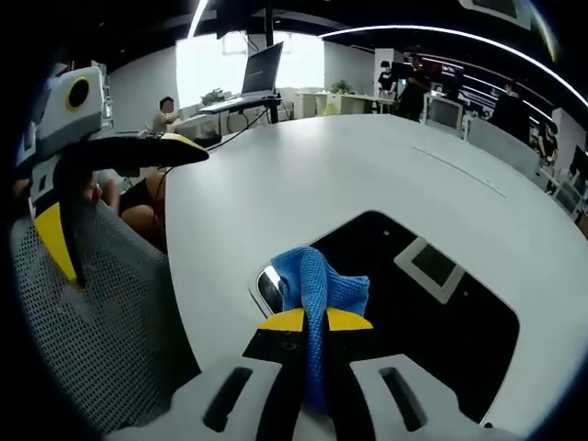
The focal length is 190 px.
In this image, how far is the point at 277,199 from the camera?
0.814 feet

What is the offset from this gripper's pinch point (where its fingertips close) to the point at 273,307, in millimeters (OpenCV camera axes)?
(-35, 7, 5)

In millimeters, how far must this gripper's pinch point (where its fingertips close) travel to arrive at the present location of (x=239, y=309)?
65

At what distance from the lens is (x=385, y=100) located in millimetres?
3035

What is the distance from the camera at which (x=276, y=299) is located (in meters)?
0.138

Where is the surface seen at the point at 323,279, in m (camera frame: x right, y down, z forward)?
(0.012, 0.037, 0.120)

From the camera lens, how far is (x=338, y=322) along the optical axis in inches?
3.33

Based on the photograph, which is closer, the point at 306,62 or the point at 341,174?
the point at 341,174

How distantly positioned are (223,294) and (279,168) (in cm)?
23.9

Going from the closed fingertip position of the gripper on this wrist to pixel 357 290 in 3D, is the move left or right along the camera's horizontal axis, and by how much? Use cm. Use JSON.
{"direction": "right", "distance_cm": 2.4}

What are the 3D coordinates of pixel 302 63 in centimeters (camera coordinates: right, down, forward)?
(-7.1, -404.0, 368.6)

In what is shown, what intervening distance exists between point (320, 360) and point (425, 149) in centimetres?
57.6

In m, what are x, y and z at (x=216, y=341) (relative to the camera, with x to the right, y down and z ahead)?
(-0.066, 0.087, 0.112)

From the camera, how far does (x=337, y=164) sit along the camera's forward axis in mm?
332

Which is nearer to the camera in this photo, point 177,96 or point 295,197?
point 295,197

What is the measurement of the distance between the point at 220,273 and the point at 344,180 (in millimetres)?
214

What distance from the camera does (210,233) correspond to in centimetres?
20.2

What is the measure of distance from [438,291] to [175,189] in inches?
16.15

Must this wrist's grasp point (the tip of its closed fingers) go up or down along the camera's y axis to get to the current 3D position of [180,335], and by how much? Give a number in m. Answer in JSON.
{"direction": "down", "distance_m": 0.043}

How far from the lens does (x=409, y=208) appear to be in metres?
0.228

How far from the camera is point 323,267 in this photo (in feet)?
0.425

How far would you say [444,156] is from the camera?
0.415 m

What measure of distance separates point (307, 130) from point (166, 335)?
599 mm

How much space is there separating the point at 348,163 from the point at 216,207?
0.785 feet

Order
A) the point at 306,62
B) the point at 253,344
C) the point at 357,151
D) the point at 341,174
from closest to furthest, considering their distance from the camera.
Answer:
the point at 253,344 → the point at 341,174 → the point at 357,151 → the point at 306,62

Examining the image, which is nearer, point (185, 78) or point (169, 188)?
point (169, 188)

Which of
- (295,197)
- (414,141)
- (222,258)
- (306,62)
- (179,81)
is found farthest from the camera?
(306,62)
